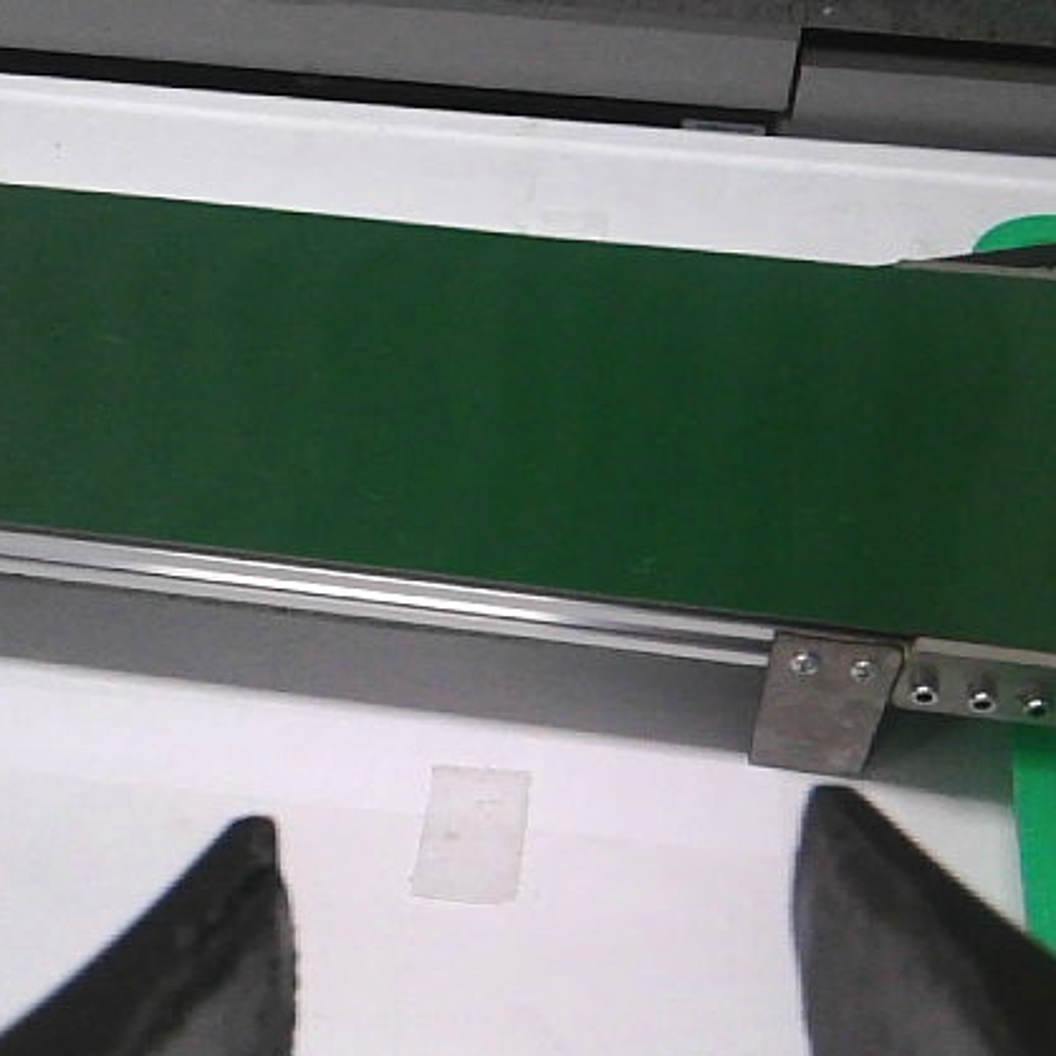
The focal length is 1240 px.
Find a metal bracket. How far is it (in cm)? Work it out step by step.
Location: (829, 680)
Endpoints: (764, 693), (881, 711)
Size in pixels = sqrt((881 - 764)^2 + (711 - 693)^2) = 118 px
Real size: about 3.3 cm
Depth = focal length * real size / size in pixels = 1240 * 3.3 / 118 = 34.7 cm
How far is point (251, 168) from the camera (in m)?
0.56
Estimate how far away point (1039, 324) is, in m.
0.39
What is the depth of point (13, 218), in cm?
42.9
